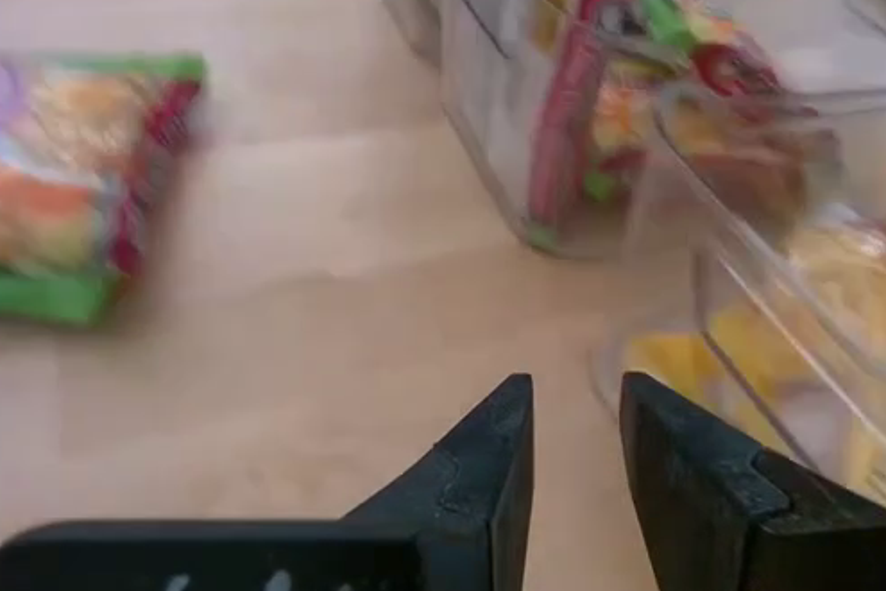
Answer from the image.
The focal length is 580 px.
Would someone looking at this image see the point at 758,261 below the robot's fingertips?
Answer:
no
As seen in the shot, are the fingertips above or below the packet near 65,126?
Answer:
below
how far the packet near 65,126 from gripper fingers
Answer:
215 mm
